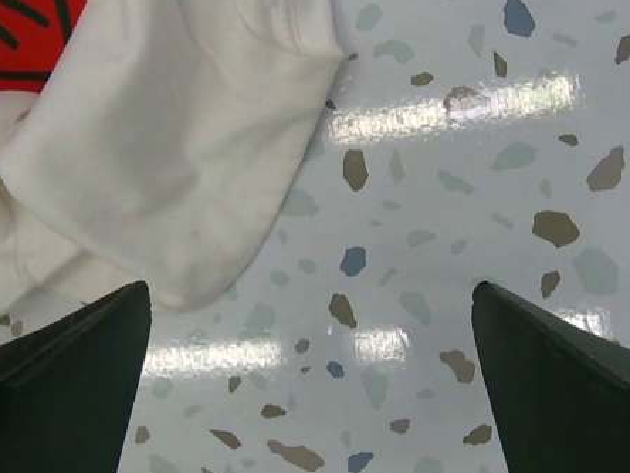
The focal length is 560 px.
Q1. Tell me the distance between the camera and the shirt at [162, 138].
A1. About 27.5 centimeters.

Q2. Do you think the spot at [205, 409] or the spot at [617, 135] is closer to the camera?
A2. the spot at [617, 135]

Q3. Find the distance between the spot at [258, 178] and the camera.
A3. The camera is 28.7 centimeters from the spot at [258, 178].

